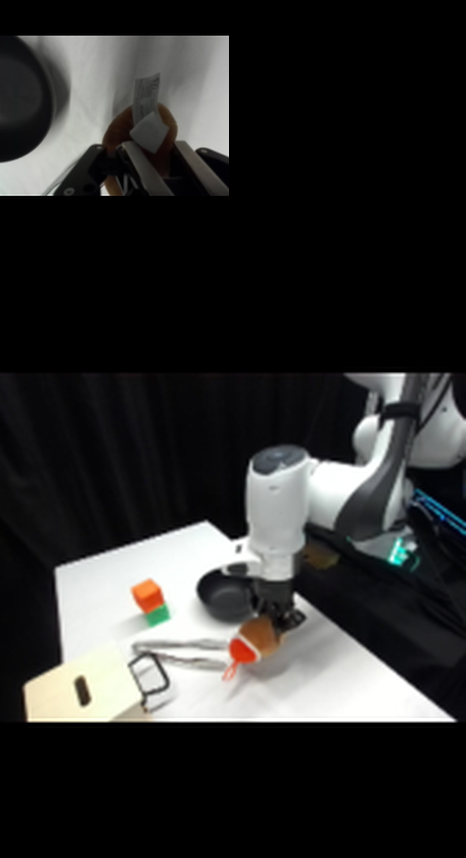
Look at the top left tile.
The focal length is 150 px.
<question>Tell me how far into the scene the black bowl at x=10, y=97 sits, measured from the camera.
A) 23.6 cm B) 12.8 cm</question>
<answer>A</answer>
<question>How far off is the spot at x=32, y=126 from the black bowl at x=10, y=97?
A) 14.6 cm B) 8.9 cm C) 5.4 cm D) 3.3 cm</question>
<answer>C</answer>
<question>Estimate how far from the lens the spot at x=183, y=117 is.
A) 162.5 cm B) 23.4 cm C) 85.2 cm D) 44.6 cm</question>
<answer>B</answer>
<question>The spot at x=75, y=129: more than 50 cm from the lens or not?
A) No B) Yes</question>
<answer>A</answer>
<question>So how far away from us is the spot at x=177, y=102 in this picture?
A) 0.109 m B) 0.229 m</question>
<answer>B</answer>
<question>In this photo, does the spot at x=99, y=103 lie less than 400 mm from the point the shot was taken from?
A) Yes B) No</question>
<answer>A</answer>
